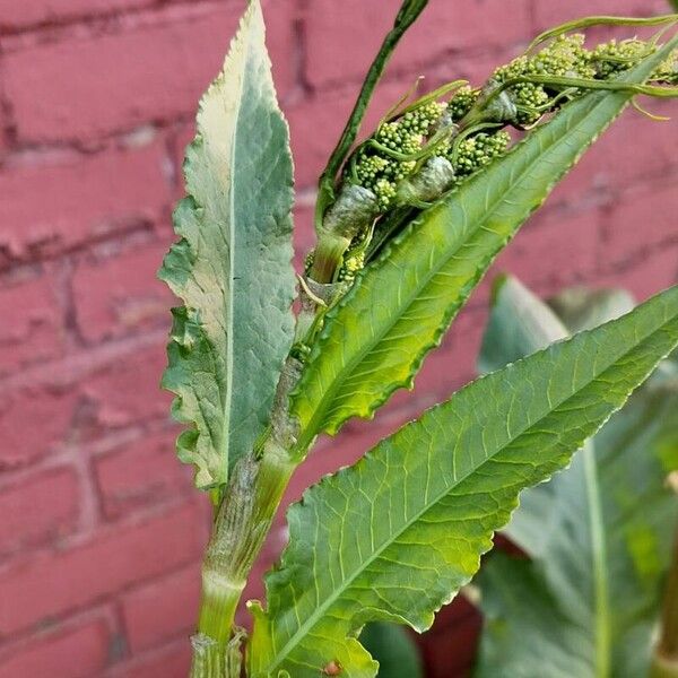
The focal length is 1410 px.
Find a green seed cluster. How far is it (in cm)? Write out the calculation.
Position in the image: (400, 144)
Opposite edges: (370, 189), (431, 102)
Apparent size = sqrt((431 - 370)^2 + (189 - 102)^2) = 106 px
True size ≈ 2.9 cm
Depth = focal length * true size / apparent size = 1410 * 2.9 / 106 = 38.6 cm
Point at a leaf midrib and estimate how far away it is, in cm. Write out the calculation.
Position in the image: (232, 253)
Opposite edges: (225, 463), (252, 6)
Apparent size = sqrt((252 - 225)^2 + (463 - 6)^2) = 458 px
True size ≈ 13.6 cm
Depth = focal length * true size / apparent size = 1410 * 13.6 / 458 = 41.9 cm
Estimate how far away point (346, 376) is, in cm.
39.7
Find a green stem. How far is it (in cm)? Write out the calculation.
Position in the image: (241, 537)
Opposite edges: (200, 677), (293, 358)
Apparent size = sqrt((293 - 200)^2 + (677 - 358)^2) = 332 px
True size ≈ 9.6 cm
Depth = focal length * true size / apparent size = 1410 * 9.6 / 332 = 40.8 cm
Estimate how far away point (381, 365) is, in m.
0.40
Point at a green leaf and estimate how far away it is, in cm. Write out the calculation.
Position in the image: (439, 267)
Opposite edges: (300, 419), (669, 43)
Apparent size = sqrt((669 - 300)^2 + (419 - 43)^2) = 527 px
True size ≈ 14.3 cm
Depth = focal length * true size / apparent size = 1410 * 14.3 / 527 = 38.3 cm
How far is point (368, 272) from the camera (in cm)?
38.2
